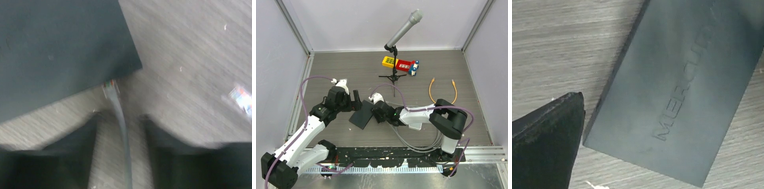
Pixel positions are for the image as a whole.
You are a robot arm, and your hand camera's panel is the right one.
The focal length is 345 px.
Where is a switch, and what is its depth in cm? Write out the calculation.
Position in the image: (687, 77)
Edges: (625, 44), (741, 97)
Span in the image = √((741 − 625)² + (97 − 44)²) = 128 px
True span ≈ 10.0 cm
Depth = focal length × true span ÷ span in the image = 345 × 10.0 ÷ 128 = 27.0 cm
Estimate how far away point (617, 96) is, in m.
0.245
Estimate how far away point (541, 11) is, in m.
0.249
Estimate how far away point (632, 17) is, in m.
0.269
